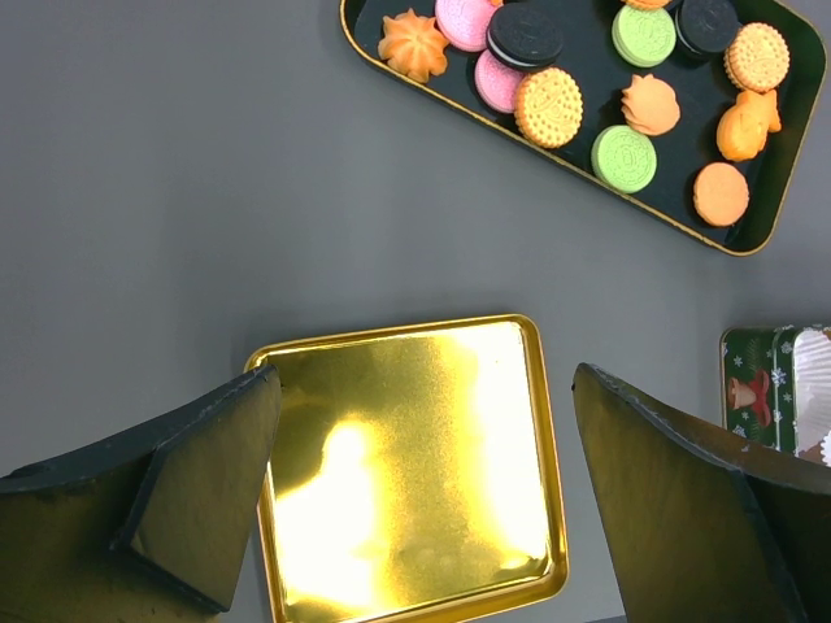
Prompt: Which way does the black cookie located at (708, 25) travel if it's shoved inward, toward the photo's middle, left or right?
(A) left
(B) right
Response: (A) left

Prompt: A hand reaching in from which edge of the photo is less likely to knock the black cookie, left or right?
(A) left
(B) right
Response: (A) left

